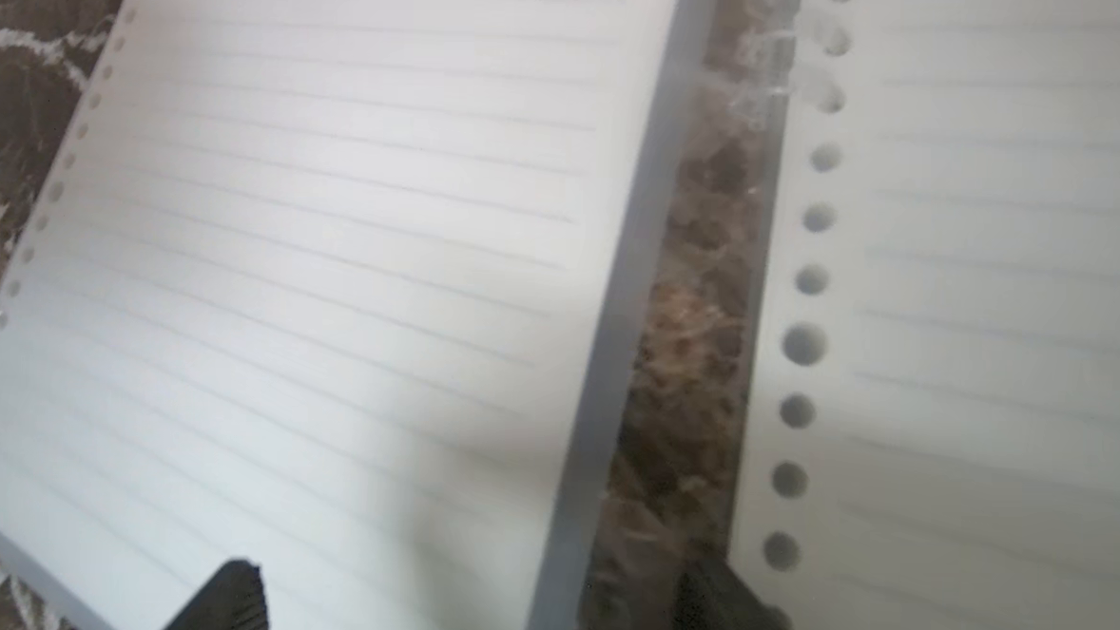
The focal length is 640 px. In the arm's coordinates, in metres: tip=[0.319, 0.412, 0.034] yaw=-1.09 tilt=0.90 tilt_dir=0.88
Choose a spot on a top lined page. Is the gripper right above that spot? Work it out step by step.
Top lined page: pixel (280, 367)
Where the gripper would land: (522, 574)
Error right in the image ~ -0.058 m
Error up in the image ~ 0.037 m
Image right, in the arm's axes = (cos(yaw), sin(yaw)) = (cos(-1.09), sin(-1.09)) = (0.462, -0.887)
Image up, in the arm's axes = (-sin(yaw), cos(yaw)) = (0.887, 0.462)
Move = error right * image right + error up * image up = -0.058 * (0.462, -0.887) + 0.037 * (0.887, 0.462) = (0.006, 0.069) m
Goal = tip + move = (0.319, 0.412) + (0.006, 0.069) = (0.325, 0.481) m
Length of the move = sqrt(0.006**2 + 0.069**2) = 0.069 m
Lined up (within 0.02 m)? 0.069 >= 0.02, so no
